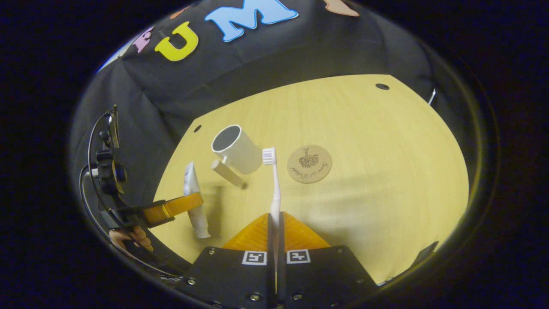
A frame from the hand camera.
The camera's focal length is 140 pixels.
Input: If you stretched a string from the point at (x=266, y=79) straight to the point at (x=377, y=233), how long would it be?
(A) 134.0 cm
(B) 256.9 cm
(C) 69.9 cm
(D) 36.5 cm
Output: (C) 69.9 cm
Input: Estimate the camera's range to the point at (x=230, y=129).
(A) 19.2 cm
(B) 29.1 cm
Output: (B) 29.1 cm
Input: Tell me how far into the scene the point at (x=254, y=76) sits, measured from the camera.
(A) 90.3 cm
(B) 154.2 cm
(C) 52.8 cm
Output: (C) 52.8 cm
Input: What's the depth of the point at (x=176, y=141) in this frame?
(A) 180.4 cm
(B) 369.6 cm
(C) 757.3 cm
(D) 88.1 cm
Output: (D) 88.1 cm
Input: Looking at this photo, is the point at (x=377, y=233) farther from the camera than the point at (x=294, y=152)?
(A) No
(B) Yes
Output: (A) No
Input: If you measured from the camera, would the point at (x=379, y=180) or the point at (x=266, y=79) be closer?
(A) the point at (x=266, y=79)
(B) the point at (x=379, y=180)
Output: (B) the point at (x=379, y=180)
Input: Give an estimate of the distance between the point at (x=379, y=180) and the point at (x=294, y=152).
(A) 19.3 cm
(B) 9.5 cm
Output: (A) 19.3 cm
